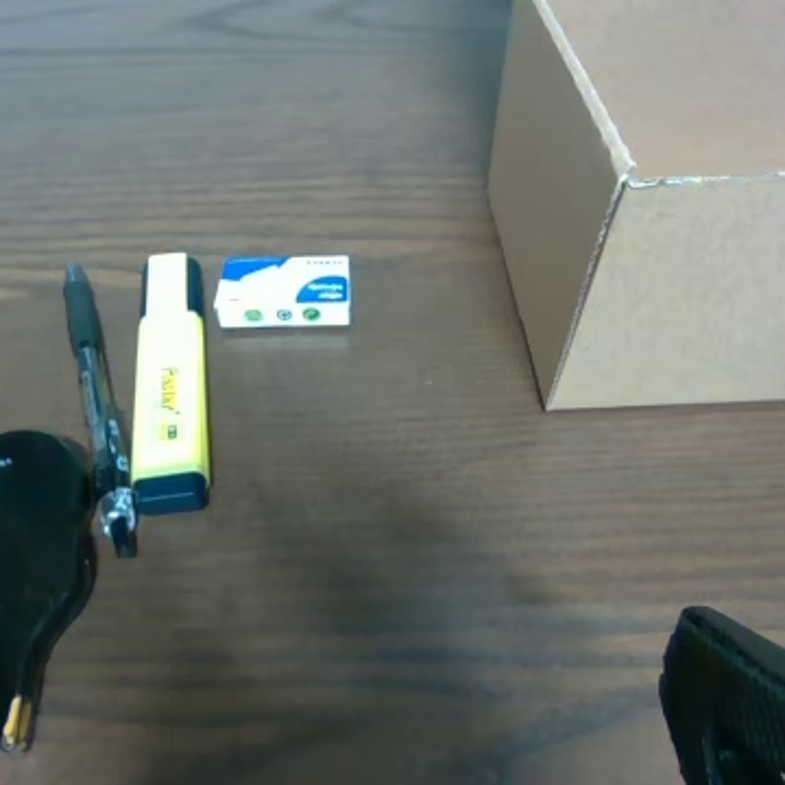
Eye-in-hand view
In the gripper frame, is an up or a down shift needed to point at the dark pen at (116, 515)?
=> You'd move down.
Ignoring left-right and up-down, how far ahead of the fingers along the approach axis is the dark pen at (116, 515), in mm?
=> Around 114 millimetres to go.
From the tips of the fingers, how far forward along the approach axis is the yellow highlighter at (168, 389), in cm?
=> Looks like 15.4 centimetres.
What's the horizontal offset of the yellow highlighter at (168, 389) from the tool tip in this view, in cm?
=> About 5.8 centimetres left.
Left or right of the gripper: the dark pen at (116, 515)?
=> Hmm, left.
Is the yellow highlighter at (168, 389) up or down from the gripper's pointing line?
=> Shift down.
